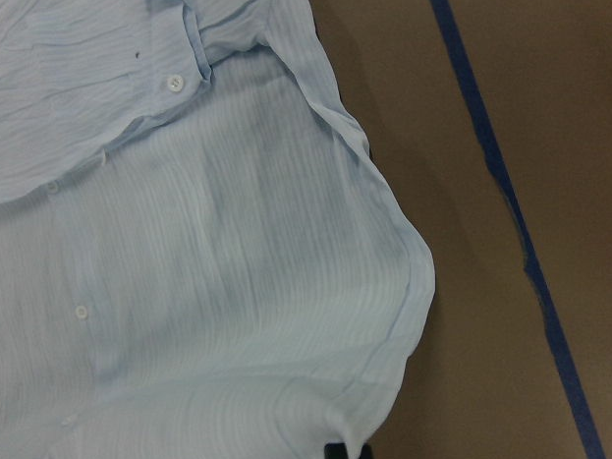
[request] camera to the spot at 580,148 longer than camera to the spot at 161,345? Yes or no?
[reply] no
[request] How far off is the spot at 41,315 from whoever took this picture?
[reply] 39.7 cm
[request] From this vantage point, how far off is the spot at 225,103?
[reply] 32.4 cm
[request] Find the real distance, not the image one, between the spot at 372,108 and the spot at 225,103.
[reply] 10.6 cm
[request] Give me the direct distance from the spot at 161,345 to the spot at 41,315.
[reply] 12.4 cm
